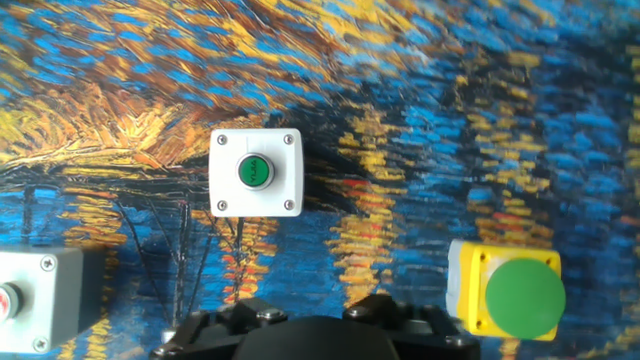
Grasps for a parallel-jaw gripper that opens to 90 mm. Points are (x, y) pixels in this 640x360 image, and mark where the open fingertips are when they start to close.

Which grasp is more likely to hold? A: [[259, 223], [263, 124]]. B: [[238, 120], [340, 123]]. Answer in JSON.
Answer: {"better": "A", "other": "slips"}

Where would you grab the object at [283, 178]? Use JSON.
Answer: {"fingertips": [[204, 174], [313, 173]]}

